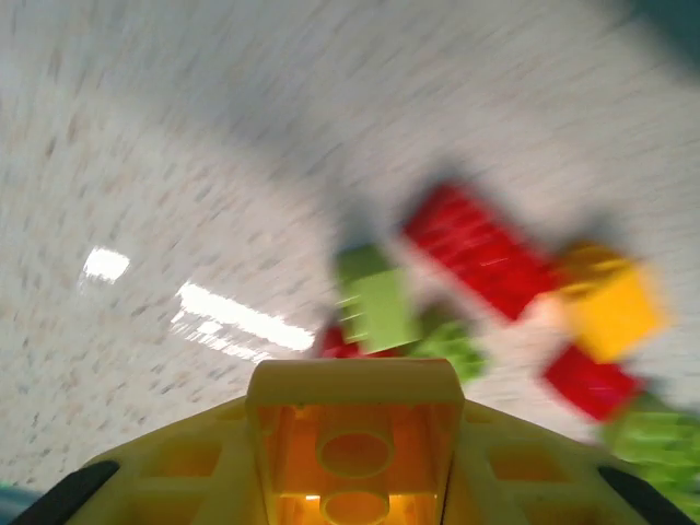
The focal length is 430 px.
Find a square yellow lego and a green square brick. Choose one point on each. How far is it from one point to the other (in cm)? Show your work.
Square yellow lego: pixel (614, 311), depth ~ 17.7 cm
Green square brick: pixel (375, 312), depth ~ 15.7 cm
Offset in the image plane ~ 10.1 cm
Depth offset = 17.7 - 15.7 = 2.0 cm
Straight-line distance = sqrt(offset in the image plane**2 + depth offset**2) = sqrt(10.1**2 + 2.0**2) = 10.3 cm
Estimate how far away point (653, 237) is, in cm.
20.6
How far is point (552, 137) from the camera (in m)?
0.181
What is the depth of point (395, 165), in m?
0.173
